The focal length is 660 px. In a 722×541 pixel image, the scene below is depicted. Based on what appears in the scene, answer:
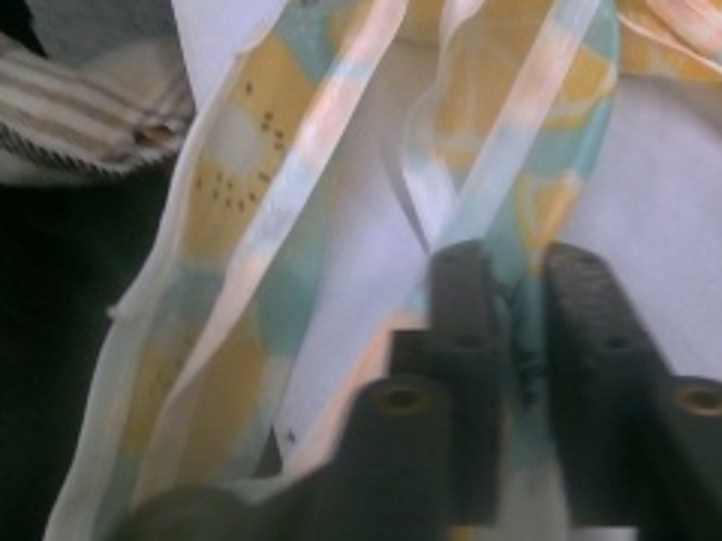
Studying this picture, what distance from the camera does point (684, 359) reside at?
0.107 meters

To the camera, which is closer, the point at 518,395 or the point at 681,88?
the point at 518,395

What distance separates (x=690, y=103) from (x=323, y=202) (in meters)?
0.073

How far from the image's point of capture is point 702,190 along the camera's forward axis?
0.115 m

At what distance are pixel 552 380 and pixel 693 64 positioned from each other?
0.247 feet

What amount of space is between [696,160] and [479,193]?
5.3 cm

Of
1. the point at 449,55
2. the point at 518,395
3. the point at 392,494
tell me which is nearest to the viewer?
the point at 392,494

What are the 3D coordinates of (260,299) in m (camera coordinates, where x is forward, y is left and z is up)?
(0.104, 0.015, -0.004)

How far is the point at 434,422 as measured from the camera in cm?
6.3

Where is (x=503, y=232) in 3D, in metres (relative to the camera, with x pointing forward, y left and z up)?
(0.094, -0.021, 0.005)

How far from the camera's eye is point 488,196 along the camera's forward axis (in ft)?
0.309

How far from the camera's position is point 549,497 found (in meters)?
0.083

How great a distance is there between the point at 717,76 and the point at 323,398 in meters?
0.094

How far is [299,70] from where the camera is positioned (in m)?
0.119

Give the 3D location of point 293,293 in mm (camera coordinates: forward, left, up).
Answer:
(105, 10, -3)

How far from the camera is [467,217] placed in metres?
0.094

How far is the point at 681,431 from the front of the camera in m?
0.057

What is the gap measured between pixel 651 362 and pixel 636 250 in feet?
0.177

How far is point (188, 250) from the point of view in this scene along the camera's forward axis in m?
0.107

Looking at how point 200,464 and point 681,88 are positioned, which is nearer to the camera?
point 200,464

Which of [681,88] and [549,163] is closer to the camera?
[549,163]

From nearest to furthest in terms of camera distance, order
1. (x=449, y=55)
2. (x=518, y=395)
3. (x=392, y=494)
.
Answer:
(x=392, y=494) → (x=518, y=395) → (x=449, y=55)
